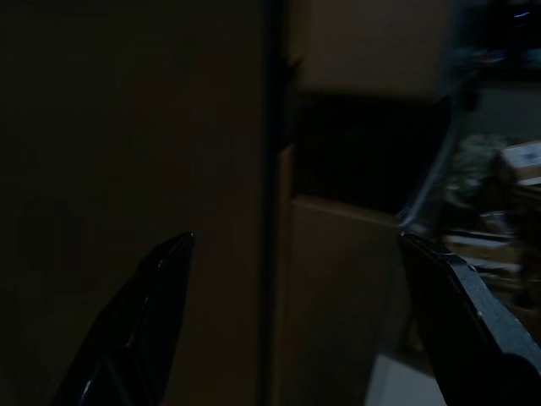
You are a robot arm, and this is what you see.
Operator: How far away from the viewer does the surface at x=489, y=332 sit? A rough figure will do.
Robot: 67mm
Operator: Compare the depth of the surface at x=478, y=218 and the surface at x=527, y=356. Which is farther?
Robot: the surface at x=478, y=218
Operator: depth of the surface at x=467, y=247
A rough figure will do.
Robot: 958mm
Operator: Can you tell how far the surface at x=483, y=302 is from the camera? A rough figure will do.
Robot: 73mm
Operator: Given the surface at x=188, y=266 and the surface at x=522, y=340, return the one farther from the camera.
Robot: the surface at x=188, y=266
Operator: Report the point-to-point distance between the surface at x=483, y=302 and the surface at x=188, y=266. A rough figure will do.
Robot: 80mm
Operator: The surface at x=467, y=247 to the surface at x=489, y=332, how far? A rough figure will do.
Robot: 1025mm
